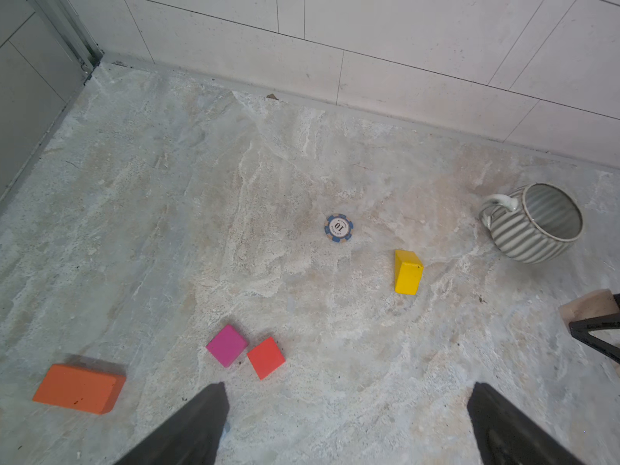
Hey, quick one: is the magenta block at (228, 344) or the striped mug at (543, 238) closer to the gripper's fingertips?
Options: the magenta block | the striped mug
the magenta block
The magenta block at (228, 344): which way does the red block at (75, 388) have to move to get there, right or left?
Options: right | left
right
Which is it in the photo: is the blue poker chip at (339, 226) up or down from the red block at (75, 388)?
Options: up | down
up
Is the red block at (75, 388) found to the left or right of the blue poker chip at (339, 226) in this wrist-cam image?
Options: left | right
left
